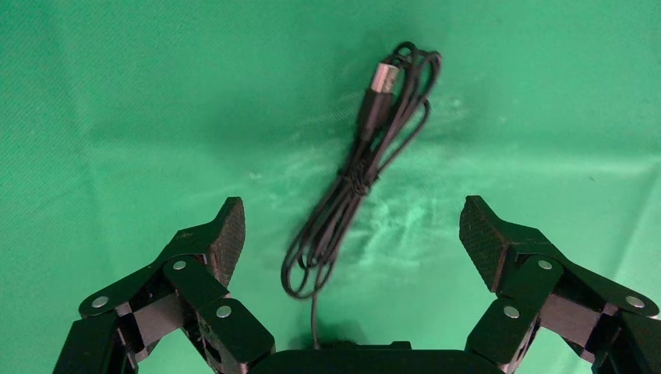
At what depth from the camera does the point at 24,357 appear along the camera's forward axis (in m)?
0.20

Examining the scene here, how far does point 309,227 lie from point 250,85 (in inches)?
3.06

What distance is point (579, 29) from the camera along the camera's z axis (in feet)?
0.54

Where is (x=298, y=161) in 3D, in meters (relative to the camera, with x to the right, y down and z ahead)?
(-0.017, -0.015, 0.175)

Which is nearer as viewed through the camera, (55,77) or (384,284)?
(55,77)

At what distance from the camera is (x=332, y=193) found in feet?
0.58

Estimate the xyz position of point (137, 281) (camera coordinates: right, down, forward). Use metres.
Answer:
(-0.054, 0.025, 0.094)

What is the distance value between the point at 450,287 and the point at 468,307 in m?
0.02

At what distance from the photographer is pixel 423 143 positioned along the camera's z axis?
17.7 cm

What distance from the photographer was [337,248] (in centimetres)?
18.8

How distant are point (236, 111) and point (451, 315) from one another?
0.592ft

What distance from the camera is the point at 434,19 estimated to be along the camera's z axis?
0.16m

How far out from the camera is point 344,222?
18.1cm

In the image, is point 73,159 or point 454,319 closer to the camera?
point 73,159

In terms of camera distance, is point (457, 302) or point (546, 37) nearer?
point (546, 37)

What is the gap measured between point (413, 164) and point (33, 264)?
0.684ft

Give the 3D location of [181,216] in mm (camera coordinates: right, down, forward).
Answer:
(-80, 13, 179)

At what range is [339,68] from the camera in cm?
16.0

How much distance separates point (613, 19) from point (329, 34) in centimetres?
13.9

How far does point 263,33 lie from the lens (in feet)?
0.50

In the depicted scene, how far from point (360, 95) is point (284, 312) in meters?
0.13
